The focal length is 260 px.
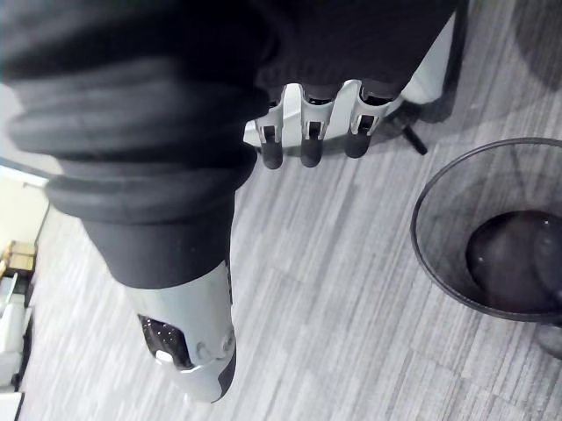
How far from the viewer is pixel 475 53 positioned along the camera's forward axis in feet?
2.10

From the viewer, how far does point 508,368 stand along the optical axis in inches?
17.53

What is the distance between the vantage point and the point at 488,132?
1.890 ft

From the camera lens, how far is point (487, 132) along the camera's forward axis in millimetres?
577

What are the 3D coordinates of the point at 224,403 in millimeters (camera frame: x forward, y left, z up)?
(870, 169, -607)

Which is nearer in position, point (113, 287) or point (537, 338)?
point (537, 338)

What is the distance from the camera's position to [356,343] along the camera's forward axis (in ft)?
2.08

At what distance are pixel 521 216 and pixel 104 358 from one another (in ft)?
7.18

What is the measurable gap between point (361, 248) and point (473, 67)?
1.658 feet

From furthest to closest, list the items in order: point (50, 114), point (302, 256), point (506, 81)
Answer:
point (302, 256)
point (506, 81)
point (50, 114)

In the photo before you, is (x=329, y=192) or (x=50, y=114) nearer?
(x=50, y=114)

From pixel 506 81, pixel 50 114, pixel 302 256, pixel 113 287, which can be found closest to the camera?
pixel 50 114

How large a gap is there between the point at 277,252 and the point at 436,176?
0.58 metres

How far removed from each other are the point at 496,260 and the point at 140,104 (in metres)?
0.64

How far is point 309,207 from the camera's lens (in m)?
0.87

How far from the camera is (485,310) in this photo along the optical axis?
0.33 meters

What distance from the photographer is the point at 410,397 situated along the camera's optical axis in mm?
527

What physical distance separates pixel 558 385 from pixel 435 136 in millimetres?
530

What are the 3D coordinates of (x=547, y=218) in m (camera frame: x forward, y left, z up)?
(0.467, -0.479, 0.000)

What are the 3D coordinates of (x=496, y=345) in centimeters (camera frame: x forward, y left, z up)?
(46.7, -38.8, -22.3)

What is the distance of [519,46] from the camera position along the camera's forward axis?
575 mm

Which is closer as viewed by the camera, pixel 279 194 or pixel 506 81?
pixel 506 81

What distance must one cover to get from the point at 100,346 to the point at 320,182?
195.0 centimetres
